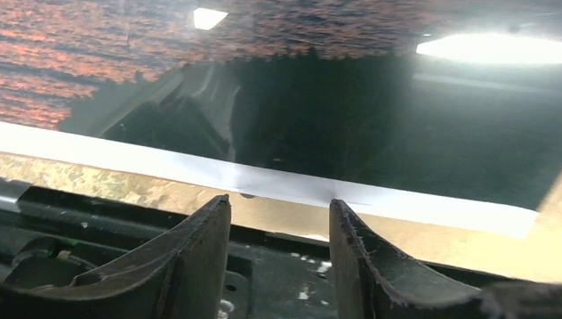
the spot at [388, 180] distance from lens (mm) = 149
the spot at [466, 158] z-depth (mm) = 136
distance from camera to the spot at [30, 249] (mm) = 216
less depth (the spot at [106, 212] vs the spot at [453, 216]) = spot at [453, 216]
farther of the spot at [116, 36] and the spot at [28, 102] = spot at [28, 102]
